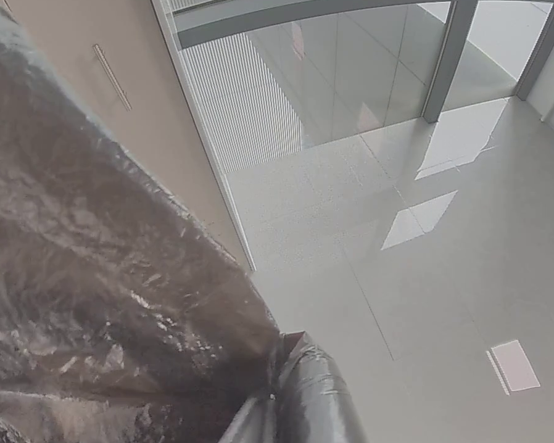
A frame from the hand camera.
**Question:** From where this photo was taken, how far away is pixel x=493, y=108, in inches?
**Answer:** That's 71.1 in.

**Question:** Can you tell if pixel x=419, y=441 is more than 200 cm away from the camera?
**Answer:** no

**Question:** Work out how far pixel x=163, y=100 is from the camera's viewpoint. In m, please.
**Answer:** Estimated at 0.615 m.

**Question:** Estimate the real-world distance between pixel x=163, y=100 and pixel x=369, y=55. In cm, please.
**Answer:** I get 107.1 cm.

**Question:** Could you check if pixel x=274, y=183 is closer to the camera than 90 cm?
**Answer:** no

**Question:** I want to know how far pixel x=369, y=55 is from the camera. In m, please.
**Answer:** Around 1.312 m.

